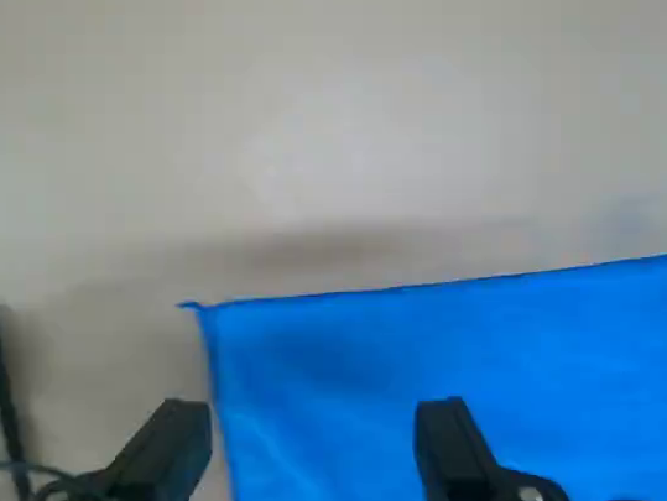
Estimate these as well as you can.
What's the z-distance of point [644, 283] from the camera? (in mm) Leave out the unit.
333

Guess how far the towel at [479, 365] is from the lens. (in mm) Leave out the unit.
340

Guess how far point [425, 363] is from the lens. (in mm) Leave out the unit.
340

If you stretched a string from point [230, 109] straight to the towel at [479, 365], how long would it be? (in mm) Leave out the unit.
249

Tell me if point [572, 267] is beyond 200 mm from the camera. Return a boolean.
True

